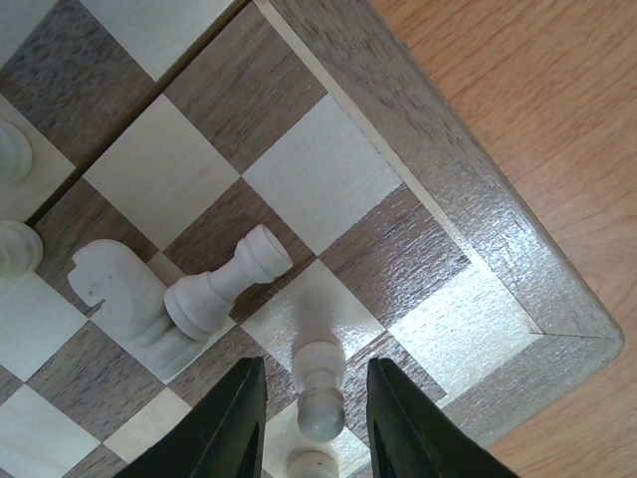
Q: What's the camera's distance to the spot at pixel [410, 222]?
A: 105 mm
Q: Between the spot at pixel [321, 98] and the spot at pixel [125, 432], which is further from where the shot was taken?
A: the spot at pixel [125, 432]
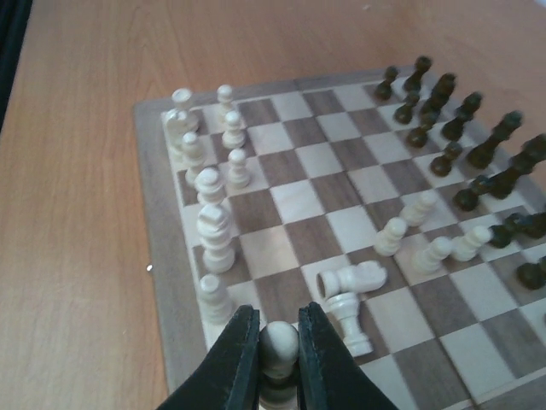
Q: What's the camera's distance to the spot at pixel [392, 186]?
A: 241 mm
Q: Between the spot at pixel [245, 395] and the spot at pixel [196, 51], which is further from where the shot was taken?
A: the spot at pixel [196, 51]
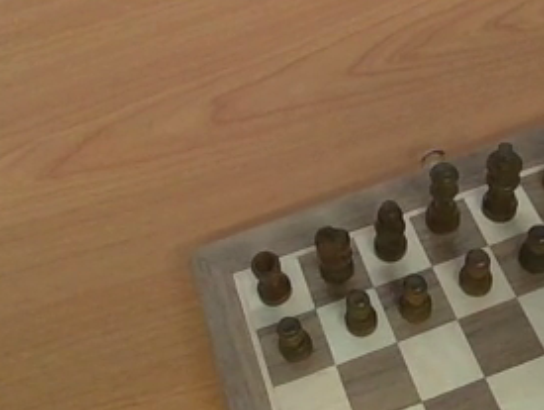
Q: What's the camera's distance to the spot at pixel [137, 274]?
A: 436 mm
Q: Between the spot at pixel [325, 351] and the spot at pixel [161, 18], which is further from where the shot was taken?
A: the spot at pixel [161, 18]
